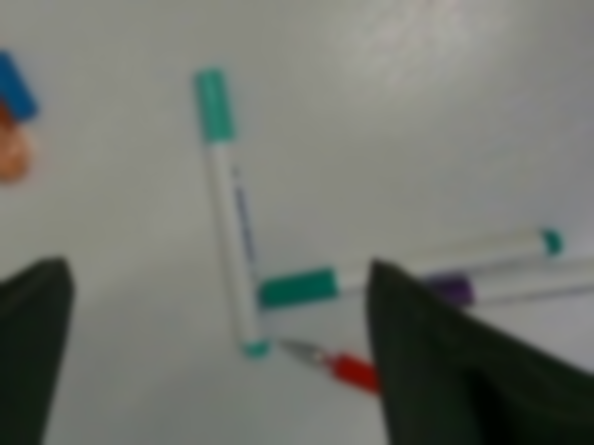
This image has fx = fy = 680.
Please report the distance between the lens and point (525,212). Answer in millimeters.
288
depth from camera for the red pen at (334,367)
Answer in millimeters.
293
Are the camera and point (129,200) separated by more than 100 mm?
yep
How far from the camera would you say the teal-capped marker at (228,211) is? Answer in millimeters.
287
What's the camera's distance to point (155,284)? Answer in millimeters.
294
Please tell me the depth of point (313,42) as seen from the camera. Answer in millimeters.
283
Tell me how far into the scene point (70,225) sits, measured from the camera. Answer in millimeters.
293
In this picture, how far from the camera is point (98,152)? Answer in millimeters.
289
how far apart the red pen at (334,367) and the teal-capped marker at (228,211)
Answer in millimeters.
80
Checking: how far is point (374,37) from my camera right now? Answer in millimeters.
282
